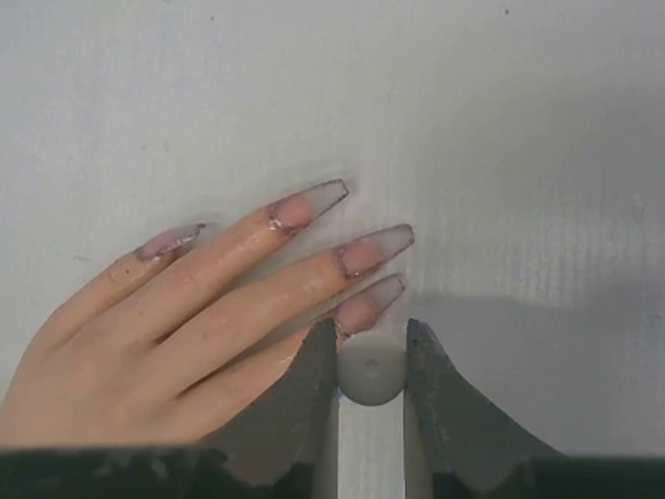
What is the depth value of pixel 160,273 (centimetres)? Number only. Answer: 21.0
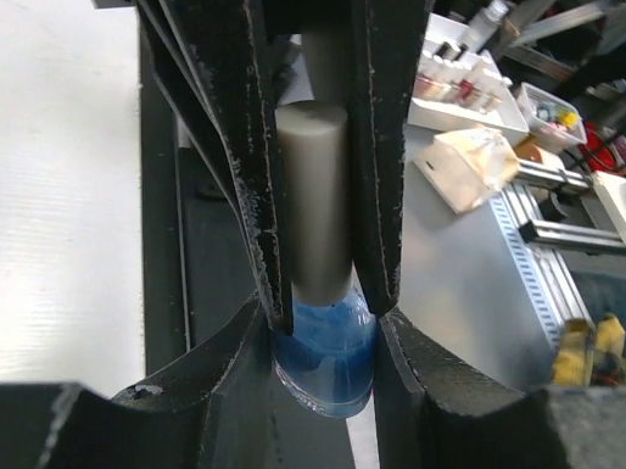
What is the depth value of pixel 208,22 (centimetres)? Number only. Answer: 7.5
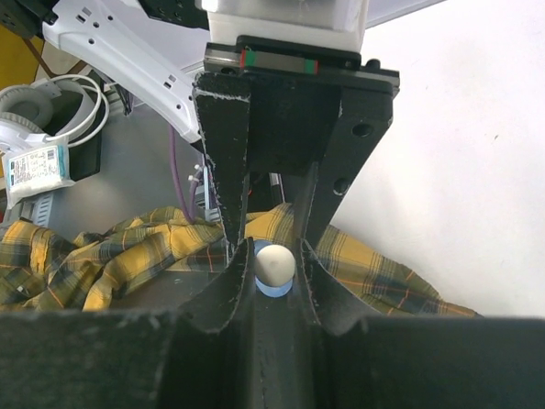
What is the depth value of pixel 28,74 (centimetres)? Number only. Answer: 234.2
